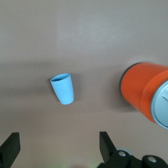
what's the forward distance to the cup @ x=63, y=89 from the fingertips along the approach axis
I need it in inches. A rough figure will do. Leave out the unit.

13

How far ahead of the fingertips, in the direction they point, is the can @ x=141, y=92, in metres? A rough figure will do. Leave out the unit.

0.24

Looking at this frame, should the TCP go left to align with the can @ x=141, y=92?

no

